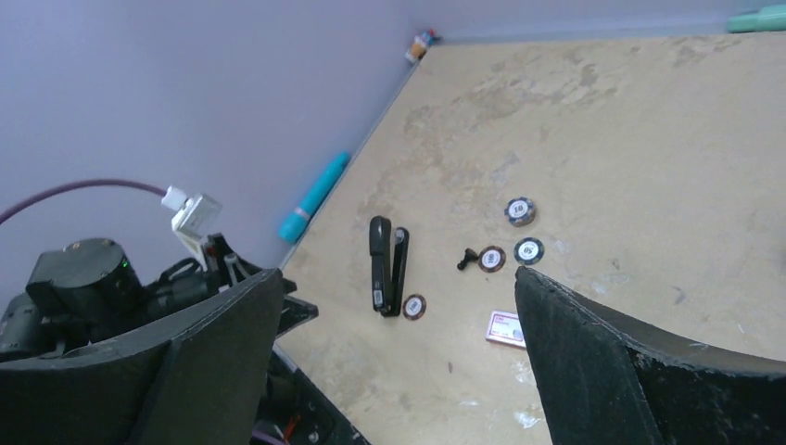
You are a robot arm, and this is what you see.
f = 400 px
3D dist the black stapler seen at 388,243 to the poker chip seen at 530,249: 21.2 cm.
proximity winner the poker chip seen at 530,249 vs the black stapler: The poker chip.
the black stapler estimated length: 14.8 cm.
